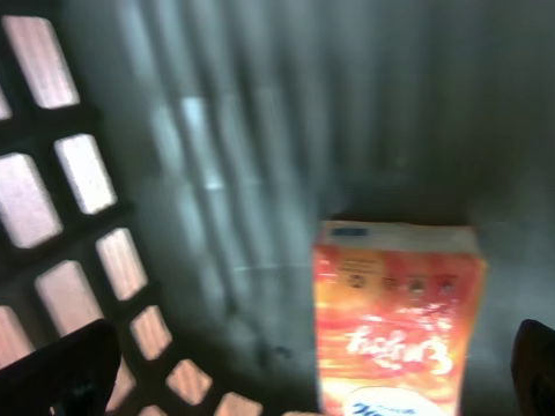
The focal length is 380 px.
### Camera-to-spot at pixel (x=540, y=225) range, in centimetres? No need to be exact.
Around 12 cm

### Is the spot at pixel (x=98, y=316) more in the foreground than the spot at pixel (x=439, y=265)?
Nope

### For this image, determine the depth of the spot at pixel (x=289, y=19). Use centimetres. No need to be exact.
Around 12 cm

